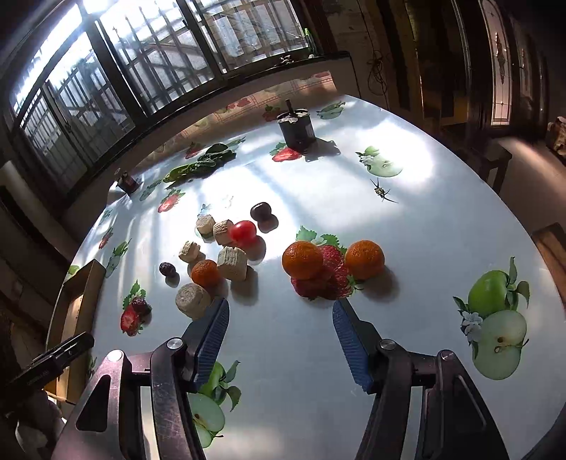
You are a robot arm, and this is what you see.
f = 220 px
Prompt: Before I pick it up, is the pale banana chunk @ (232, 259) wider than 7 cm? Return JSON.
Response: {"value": false}

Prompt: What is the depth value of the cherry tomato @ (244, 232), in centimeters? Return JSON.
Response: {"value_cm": 23.1}

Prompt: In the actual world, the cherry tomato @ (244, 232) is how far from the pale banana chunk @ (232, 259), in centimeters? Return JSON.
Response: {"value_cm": 3.9}

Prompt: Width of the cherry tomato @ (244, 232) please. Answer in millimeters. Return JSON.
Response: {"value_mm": 29}

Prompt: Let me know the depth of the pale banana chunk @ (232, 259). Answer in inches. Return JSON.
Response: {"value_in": 8.0}

